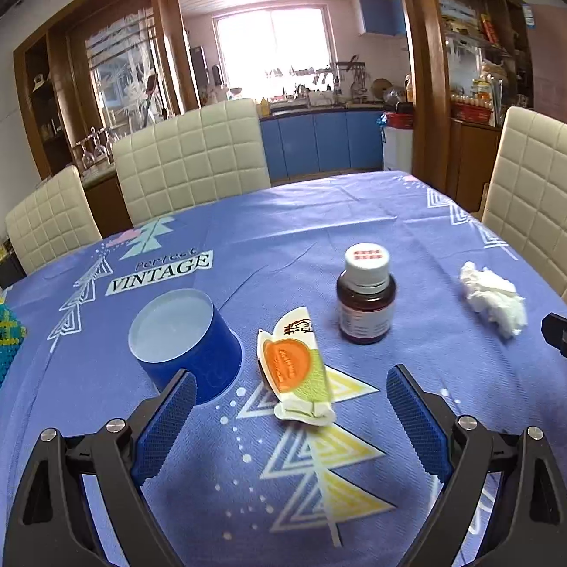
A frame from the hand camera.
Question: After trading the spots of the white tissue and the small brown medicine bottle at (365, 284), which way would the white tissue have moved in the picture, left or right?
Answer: left

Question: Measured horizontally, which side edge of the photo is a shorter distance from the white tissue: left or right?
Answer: right

